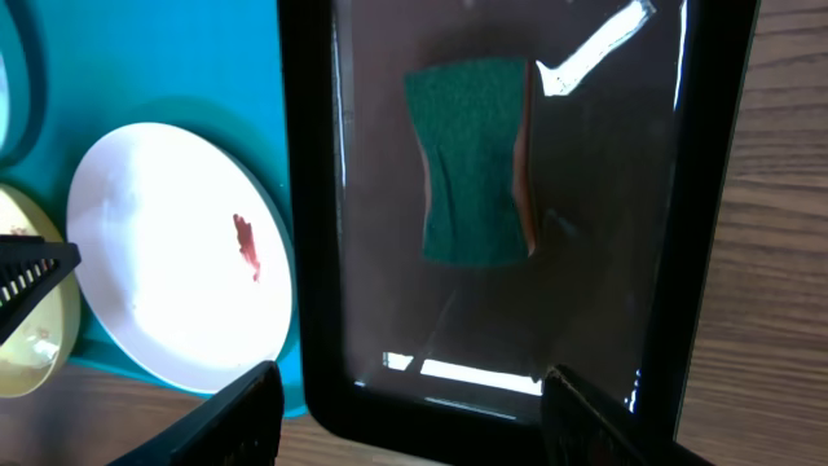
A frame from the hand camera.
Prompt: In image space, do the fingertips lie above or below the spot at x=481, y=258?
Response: below

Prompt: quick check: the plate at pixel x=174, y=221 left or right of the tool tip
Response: left

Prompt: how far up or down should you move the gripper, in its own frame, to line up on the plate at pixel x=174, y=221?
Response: 4 centimetres down

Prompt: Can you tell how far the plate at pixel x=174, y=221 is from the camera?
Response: around 29 centimetres

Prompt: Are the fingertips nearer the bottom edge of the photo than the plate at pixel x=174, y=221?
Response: yes

